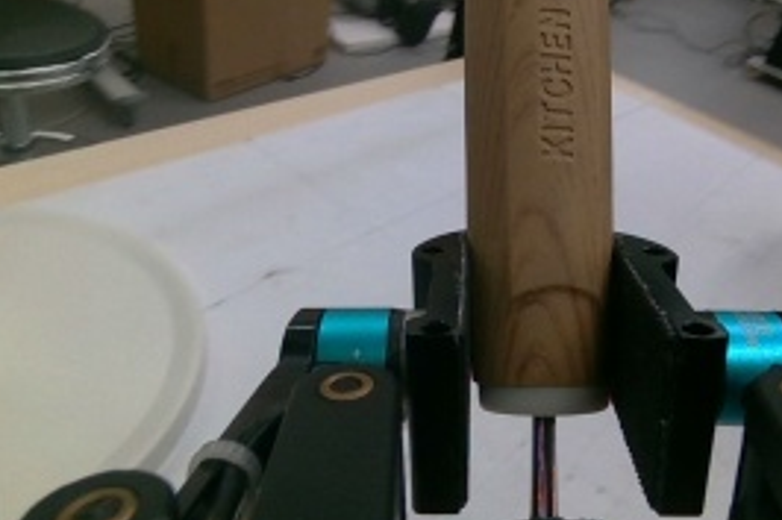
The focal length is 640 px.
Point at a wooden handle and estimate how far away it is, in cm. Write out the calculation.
Position in the image: (539, 4)
Endpoints: (468, 160), (610, 160)
Size in the image = 610 - 468 = 142 px
Physical size ≈ 1.9 cm
Depth = focal length * physical size / size in the image = 640 * 1.9 / 142 = 8.6 cm
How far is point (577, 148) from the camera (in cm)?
8.5
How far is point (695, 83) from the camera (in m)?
2.78
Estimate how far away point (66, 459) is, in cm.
22.9
